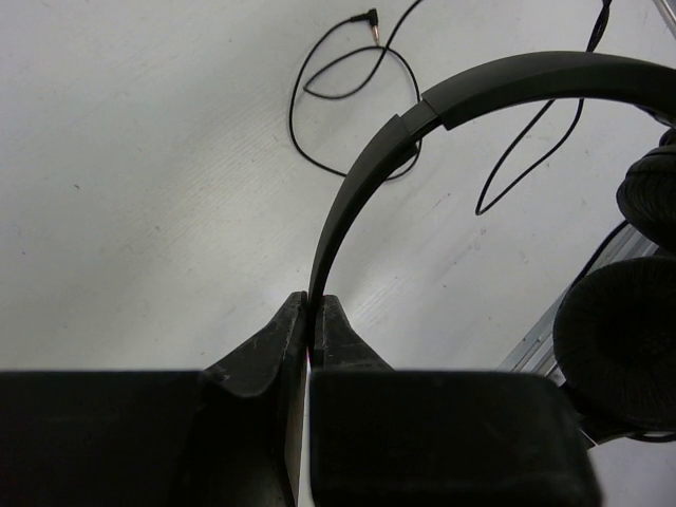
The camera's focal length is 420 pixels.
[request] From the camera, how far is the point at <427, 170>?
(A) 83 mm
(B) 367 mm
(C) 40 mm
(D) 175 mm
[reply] B
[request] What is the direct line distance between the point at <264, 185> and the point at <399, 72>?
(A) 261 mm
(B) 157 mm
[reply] B
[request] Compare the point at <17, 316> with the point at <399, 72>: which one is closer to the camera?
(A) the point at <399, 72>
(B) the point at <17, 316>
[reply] B
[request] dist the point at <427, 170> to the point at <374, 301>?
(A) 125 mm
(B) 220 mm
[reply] A
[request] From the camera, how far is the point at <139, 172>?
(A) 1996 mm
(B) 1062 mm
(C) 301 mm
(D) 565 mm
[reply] C
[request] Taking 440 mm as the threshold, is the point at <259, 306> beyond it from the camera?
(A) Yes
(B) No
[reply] B
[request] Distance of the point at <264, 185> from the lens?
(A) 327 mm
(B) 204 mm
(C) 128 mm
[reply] A
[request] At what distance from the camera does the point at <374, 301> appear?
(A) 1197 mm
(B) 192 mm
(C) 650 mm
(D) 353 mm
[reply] D
